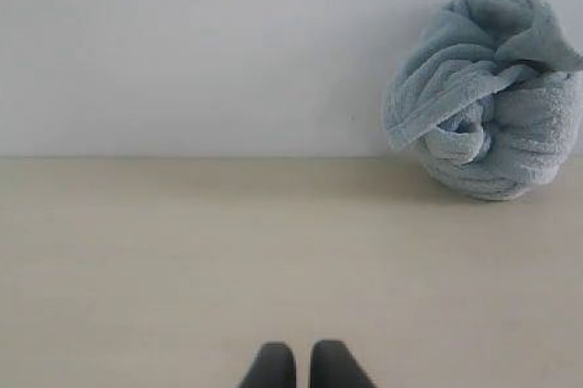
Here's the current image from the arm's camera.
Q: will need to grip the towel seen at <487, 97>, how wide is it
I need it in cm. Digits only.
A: 15.8
